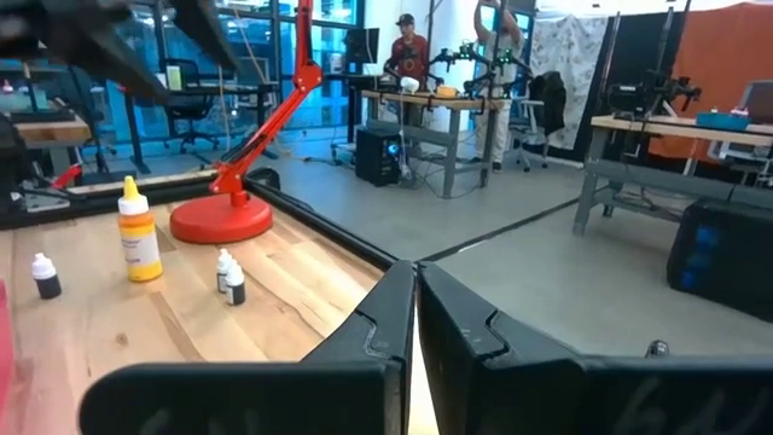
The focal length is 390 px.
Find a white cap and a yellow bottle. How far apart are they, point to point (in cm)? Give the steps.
White cap: at (44, 271), depth ≈ 40.2 cm
Yellow bottle: at (135, 219), depth ≈ 42.8 cm
Offset across the image ≈ 9.6 cm
Depth offset = 42.8 − 40.2 = 2.6 cm
Straight-line distance = √(offset across the image² + depth offset²) = √(9.6² + 2.6²) = 9.9 cm
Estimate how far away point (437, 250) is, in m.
2.291
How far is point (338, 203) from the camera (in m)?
2.905
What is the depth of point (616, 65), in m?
3.270
